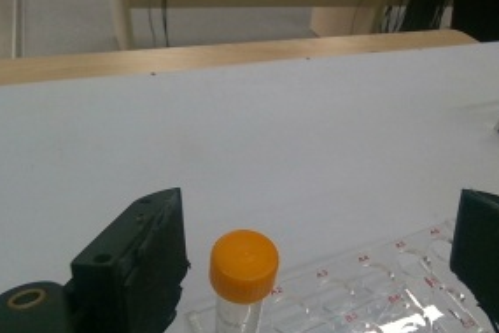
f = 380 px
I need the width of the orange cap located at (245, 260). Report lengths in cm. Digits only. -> 2.0
